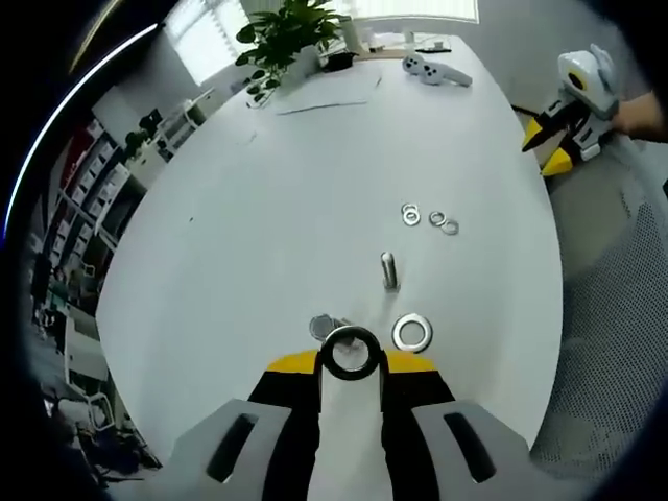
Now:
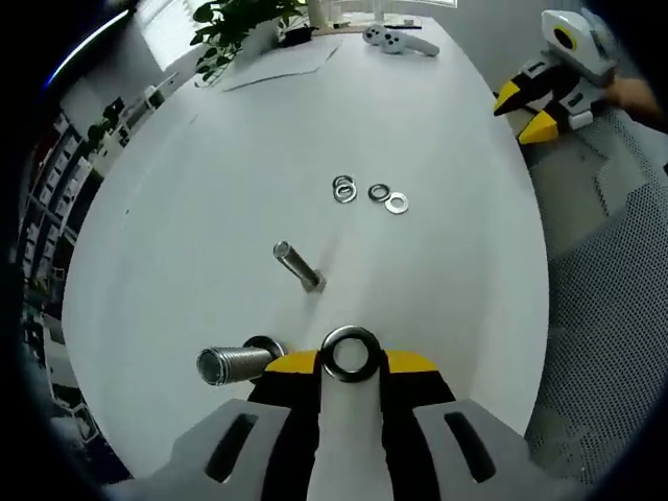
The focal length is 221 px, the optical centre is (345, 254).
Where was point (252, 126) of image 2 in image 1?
[317, 154]
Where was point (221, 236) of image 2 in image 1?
[306, 249]
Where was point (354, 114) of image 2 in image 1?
[408, 148]
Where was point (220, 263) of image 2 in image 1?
[307, 272]
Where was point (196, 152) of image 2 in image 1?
[263, 173]
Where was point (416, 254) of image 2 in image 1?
[466, 265]
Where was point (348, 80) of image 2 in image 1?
[396, 112]
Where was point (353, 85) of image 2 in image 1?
[401, 117]
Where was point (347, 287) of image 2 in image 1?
[417, 289]
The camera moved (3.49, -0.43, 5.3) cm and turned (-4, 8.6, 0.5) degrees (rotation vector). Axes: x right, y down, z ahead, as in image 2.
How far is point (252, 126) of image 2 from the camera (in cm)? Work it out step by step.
In image 1: (317, 154)
Lens distortion: too large to triangulate
Depth by eye ~ 24.7 cm
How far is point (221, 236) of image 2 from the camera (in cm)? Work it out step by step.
In image 1: (306, 249)
Lens distortion: too large to triangulate
Depth by eye ~ 18.2 cm
